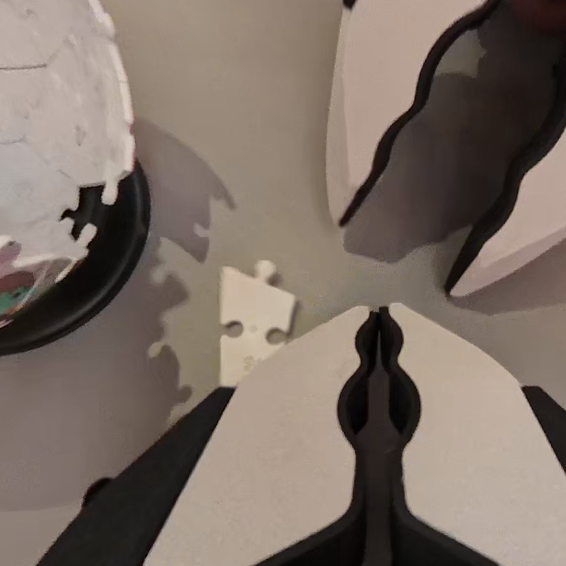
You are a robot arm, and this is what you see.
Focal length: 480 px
how far is the spot at (24,227) from the spot at (394,441) in real life
Give it in inches. Number only.

5.3

how far is the spot at (501,293) from the spot at (231,466) in real life
Give it in inches. Number only.

4.3

how far is the spot at (516,478) from the spot at (114,241) in real life
Give it in inches. Number only.

5.7

